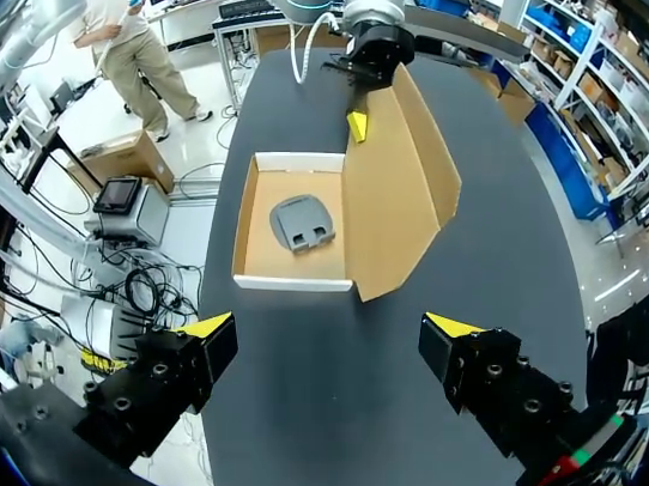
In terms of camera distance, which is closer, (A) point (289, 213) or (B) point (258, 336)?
(B) point (258, 336)

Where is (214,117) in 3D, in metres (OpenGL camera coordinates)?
(-0.803, 0.896, -1.544)

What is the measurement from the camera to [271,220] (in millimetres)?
353

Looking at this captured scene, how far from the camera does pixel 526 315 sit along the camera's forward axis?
0.987 ft

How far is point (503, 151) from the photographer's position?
17.78 inches

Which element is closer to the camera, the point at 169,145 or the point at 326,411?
the point at 326,411

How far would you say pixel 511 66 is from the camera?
1.71 metres

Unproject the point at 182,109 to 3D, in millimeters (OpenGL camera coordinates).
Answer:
(-1056, 966, -1451)

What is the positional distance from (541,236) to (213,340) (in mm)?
549

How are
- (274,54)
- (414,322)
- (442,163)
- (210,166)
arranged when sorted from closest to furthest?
1. (442,163)
2. (414,322)
3. (274,54)
4. (210,166)

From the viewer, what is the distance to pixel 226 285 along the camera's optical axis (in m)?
0.32

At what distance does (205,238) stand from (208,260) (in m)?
0.84

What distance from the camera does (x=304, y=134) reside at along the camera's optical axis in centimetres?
43.2

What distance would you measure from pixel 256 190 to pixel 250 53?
236.9 centimetres

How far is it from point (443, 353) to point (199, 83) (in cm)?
258.6

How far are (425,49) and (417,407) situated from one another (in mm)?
2782

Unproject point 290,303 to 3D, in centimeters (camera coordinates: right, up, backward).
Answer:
(-4.3, -7.6, -31.1)

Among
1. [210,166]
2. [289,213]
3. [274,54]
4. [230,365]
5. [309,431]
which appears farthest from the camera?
[210,166]

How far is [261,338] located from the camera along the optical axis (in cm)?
29.1

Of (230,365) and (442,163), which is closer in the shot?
(442,163)

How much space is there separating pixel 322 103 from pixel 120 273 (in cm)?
111.2

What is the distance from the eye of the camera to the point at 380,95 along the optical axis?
0.875 ft

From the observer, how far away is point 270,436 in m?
0.24
